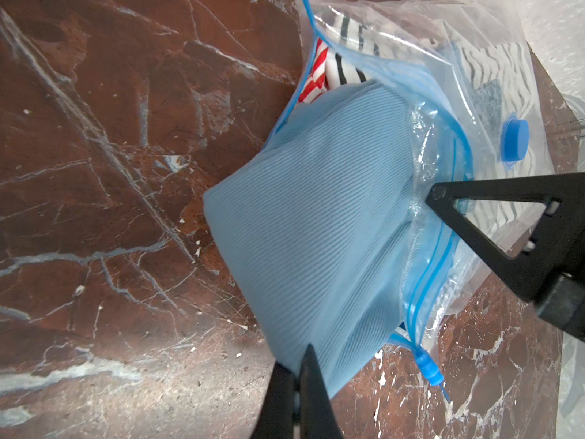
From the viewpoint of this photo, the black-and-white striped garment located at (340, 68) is 6.5 inches away.
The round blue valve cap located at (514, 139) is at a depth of 9.5 inches.
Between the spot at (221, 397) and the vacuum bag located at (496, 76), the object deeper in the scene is the vacuum bag located at (496, 76).
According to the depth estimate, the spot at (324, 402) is 2.6 inches from the camera.
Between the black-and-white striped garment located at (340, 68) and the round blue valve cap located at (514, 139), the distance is 8.1 inches.
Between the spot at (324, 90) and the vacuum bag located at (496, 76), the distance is 10.3 inches.
